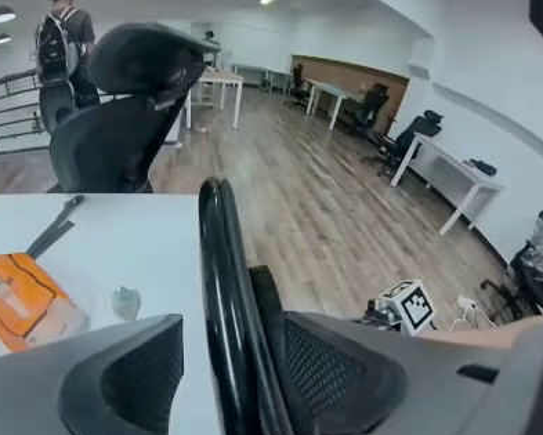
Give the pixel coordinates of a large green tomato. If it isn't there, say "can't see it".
can't see it
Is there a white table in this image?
Yes
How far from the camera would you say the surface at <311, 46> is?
5018 mm
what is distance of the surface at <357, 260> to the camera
1533 mm
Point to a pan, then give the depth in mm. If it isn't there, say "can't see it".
can't see it
